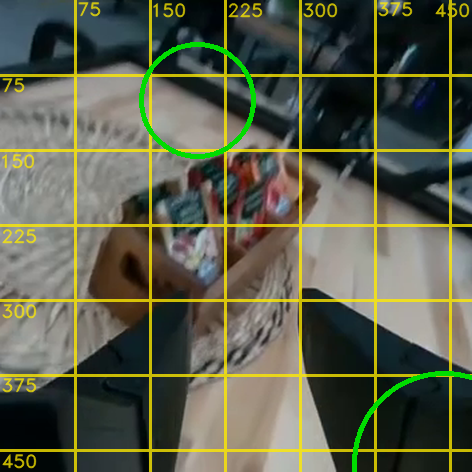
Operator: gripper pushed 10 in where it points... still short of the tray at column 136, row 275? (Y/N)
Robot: N
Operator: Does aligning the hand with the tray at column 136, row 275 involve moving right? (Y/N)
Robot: N
